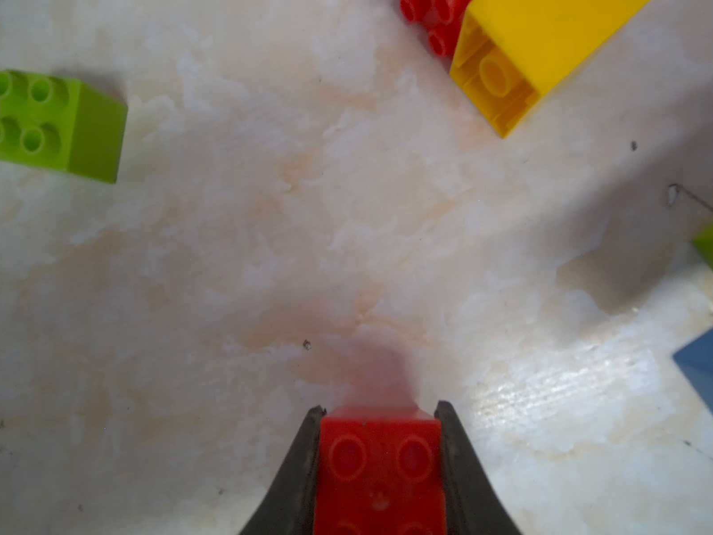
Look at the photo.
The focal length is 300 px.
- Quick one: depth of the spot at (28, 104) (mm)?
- 110 mm
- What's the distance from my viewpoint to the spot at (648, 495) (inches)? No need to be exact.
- 4 in
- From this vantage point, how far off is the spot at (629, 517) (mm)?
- 105 mm
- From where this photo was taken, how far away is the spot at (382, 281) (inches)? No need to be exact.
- 4 in
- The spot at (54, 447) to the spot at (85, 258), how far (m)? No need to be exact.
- 0.08 m
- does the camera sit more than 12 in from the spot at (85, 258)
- No
